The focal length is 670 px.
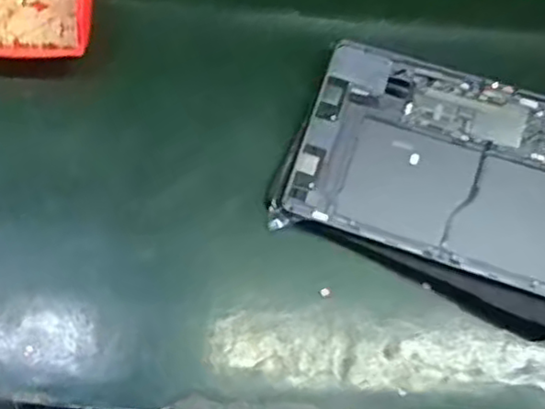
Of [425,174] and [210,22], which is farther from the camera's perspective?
[210,22]

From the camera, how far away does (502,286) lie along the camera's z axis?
20.09 inches

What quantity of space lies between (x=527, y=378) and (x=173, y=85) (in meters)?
0.376

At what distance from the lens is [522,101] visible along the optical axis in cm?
57.1

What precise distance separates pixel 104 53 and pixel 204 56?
0.302 ft

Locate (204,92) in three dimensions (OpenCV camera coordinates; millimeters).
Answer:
(-64, -103, 615)

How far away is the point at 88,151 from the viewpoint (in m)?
0.569

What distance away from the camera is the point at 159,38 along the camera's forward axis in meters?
0.600

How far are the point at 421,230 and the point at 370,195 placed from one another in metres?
0.047

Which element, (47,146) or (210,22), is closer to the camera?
(47,146)

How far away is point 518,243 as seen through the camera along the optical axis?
525 millimetres

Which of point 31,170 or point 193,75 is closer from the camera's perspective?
point 31,170

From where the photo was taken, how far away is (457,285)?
0.518 m

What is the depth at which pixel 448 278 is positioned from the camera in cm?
51.8

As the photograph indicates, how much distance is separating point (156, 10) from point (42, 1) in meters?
0.101

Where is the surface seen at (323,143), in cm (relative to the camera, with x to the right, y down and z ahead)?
(4.0, -4.9, 55.4)

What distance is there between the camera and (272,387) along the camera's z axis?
497 mm

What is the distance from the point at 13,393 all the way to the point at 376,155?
33.6 cm

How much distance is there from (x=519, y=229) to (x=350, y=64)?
7.38 inches

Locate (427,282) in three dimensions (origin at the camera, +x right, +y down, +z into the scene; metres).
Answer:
(0.117, 0.060, 0.528)

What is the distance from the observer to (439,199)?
21.28 inches
